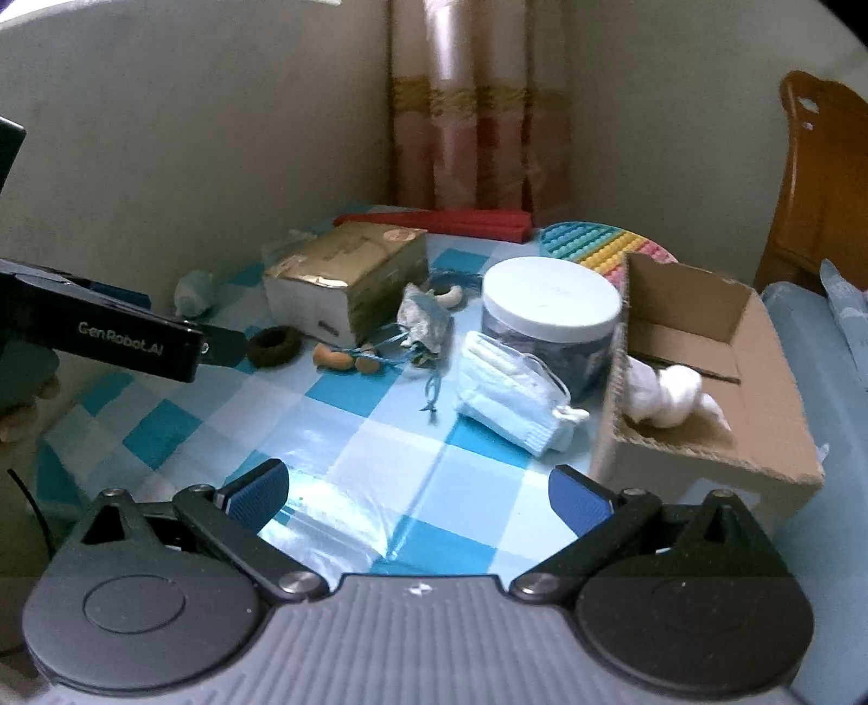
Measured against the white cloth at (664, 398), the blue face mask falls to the left in the image.
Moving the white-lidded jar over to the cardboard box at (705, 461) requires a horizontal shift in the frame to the right.
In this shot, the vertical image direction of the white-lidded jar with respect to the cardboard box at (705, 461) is up.
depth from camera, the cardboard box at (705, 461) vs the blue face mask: closer
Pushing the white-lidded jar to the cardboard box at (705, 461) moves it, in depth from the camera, closer
